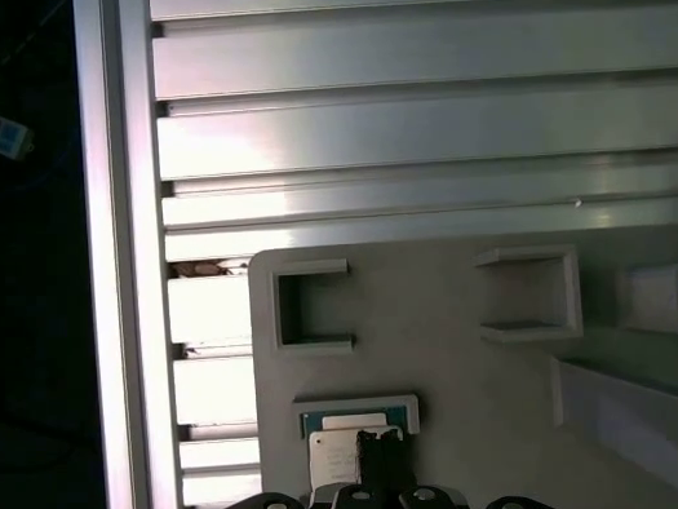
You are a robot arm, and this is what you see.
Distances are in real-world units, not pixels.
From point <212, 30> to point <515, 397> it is 23 cm.
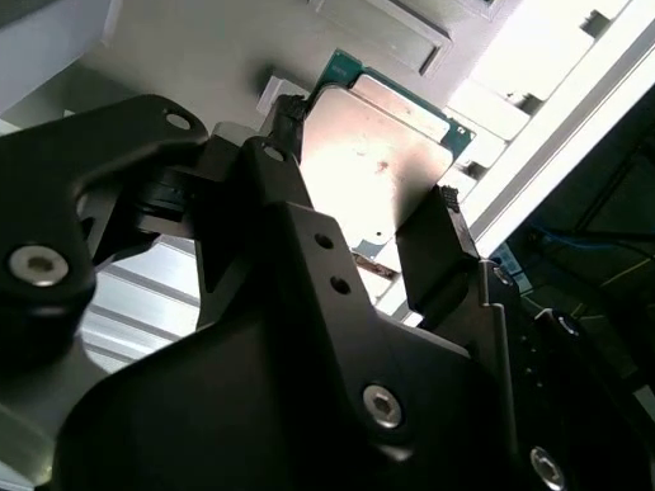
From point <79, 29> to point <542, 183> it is 22 cm.
